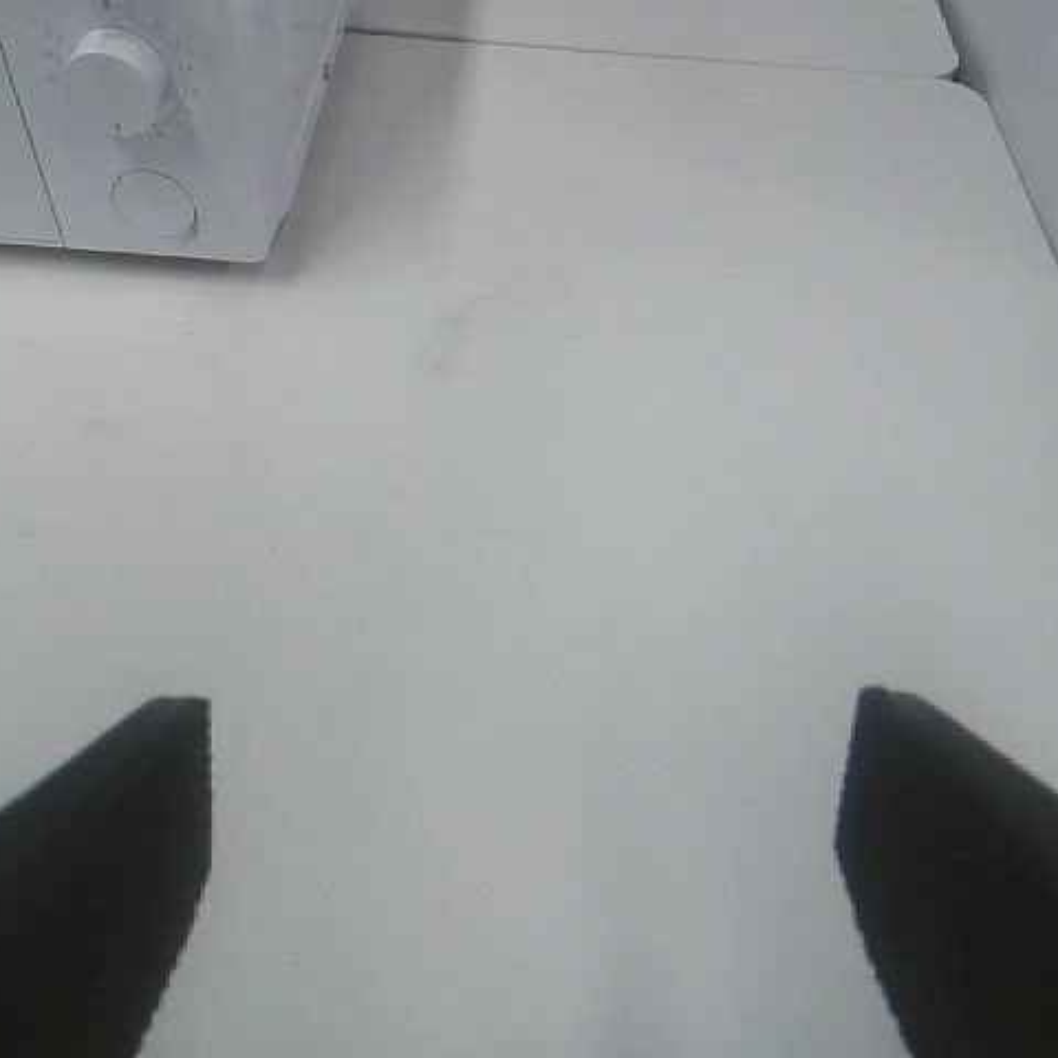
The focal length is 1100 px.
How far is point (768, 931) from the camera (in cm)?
35.1
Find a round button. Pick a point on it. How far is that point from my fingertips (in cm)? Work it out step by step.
Where the fingertips would meet: pixel (531, 772), depth ≈ 12.0 cm
Round button: pixel (155, 203), depth ≈ 48.9 cm
Forward = object depth - fingertip depth = 48.9 - 12.0 = 36.9 cm
Right of the fingertips ≈ -16.5 cm
Down from the fingertips ≈ -15.6 cm
Total distance = sqrt(forward^2 + right^2 + down^2) = sqrt(36.9^2 + (-16.5)^2 + (-15.6)^2) = 43.3 cm
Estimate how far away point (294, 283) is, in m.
0.532
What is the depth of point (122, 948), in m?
0.094
